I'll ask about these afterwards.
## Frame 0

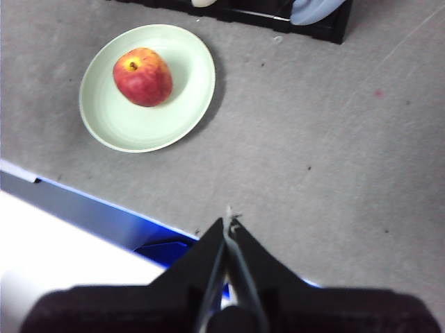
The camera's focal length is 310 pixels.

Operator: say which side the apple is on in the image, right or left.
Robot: Left
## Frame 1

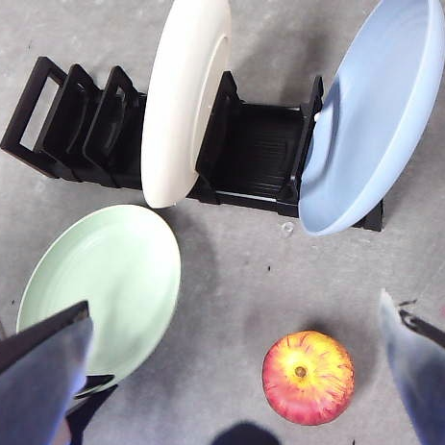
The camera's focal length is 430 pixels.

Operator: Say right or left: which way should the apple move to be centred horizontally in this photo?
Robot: Left
